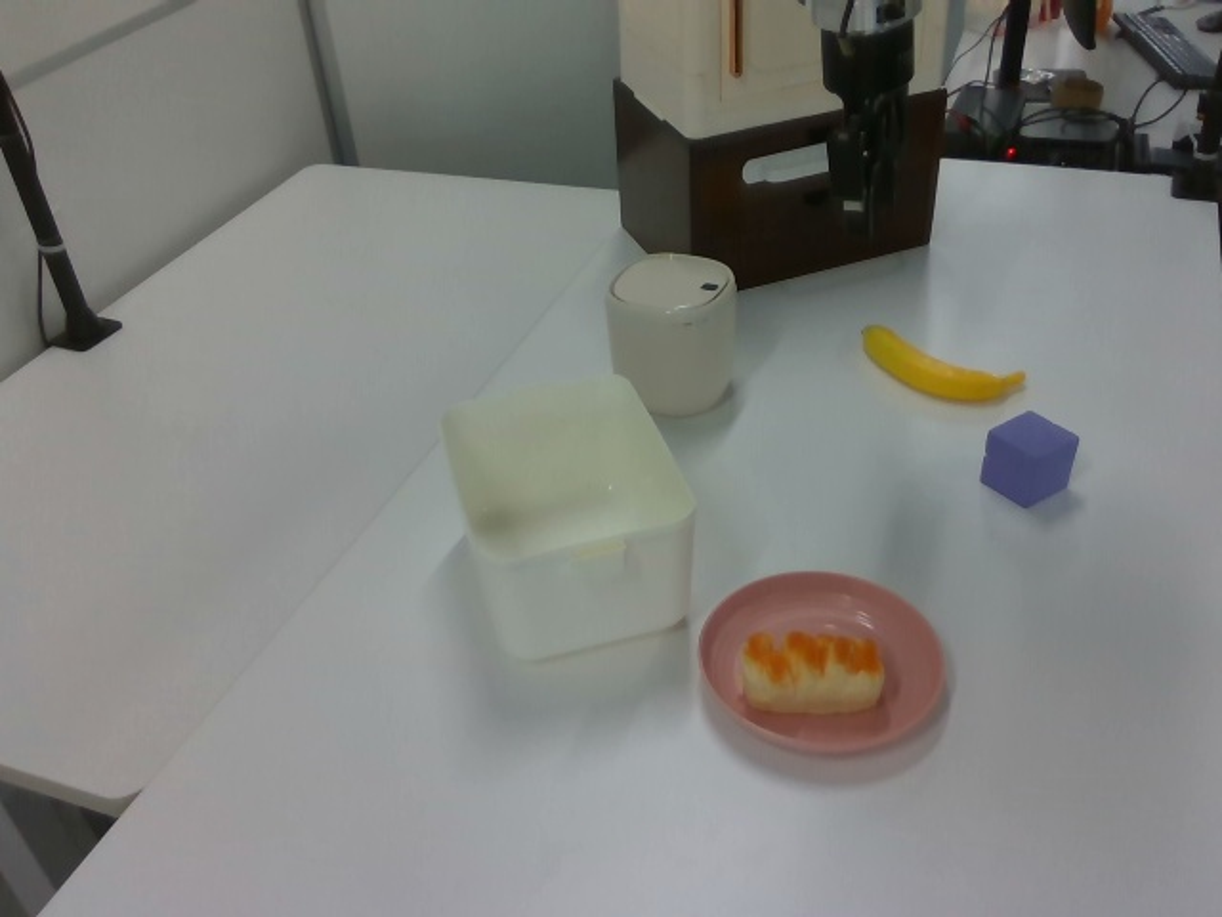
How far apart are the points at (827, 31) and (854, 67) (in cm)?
4.8
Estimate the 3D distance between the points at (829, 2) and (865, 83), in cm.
7.1
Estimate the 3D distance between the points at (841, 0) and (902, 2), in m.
0.047
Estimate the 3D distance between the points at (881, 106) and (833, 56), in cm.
7.1
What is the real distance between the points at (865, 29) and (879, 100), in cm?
7.4
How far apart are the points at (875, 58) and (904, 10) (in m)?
0.041
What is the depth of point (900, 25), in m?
0.940
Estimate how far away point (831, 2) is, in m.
0.918
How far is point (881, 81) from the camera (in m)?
0.949
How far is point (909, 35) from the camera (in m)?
0.943
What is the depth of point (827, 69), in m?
0.967
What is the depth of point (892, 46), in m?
0.934
